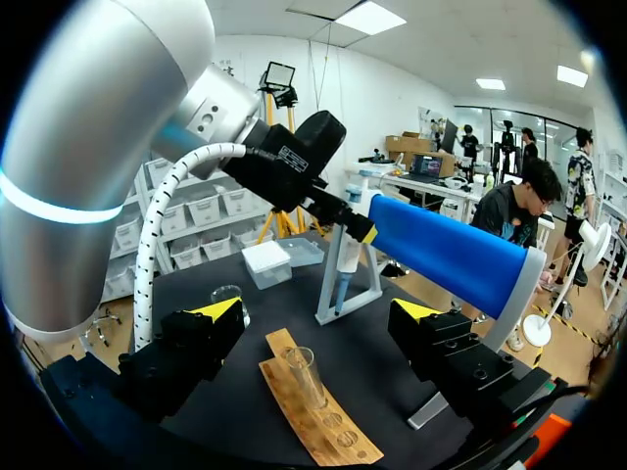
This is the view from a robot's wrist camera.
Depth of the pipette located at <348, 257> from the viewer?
About 1 ft
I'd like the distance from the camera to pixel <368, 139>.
About 9 ft
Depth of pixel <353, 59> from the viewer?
About 8 ft
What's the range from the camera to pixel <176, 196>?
About 5 ft
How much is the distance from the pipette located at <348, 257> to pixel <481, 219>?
About 3 ft
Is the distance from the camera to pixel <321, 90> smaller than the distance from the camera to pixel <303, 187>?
No
